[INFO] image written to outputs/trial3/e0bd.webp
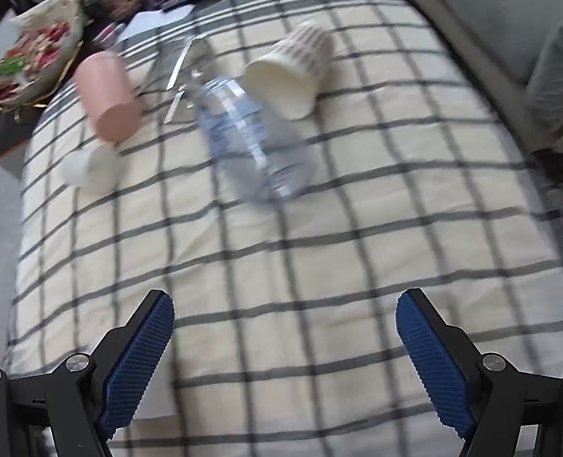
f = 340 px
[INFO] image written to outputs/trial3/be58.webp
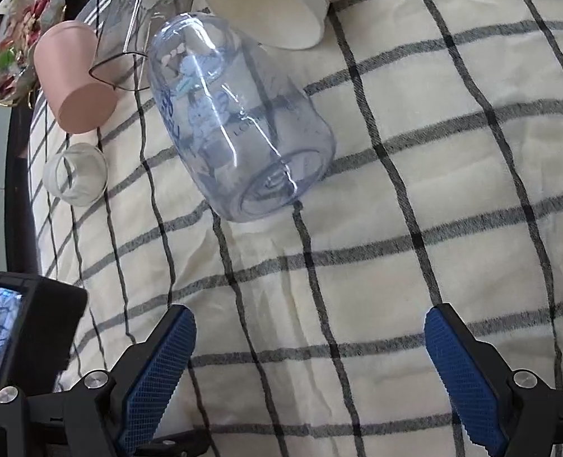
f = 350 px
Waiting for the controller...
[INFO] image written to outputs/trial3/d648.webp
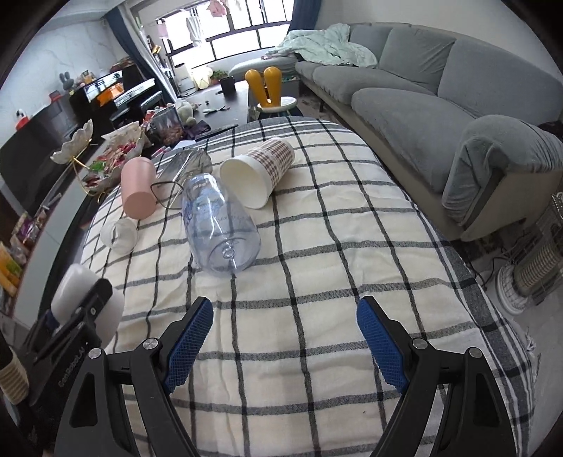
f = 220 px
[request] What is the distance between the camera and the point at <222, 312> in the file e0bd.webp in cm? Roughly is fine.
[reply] Approximately 27 cm
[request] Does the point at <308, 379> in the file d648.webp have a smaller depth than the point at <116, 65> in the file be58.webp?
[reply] Yep
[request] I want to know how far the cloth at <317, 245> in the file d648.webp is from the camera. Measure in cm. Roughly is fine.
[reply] Approximately 23 cm
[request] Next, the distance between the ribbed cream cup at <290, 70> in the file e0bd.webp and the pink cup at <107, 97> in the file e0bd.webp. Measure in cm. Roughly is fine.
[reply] Approximately 21 cm
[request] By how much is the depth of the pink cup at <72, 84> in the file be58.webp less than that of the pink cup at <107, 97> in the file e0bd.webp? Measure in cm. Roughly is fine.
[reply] 8 cm
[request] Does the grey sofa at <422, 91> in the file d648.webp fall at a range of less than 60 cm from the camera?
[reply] Nope
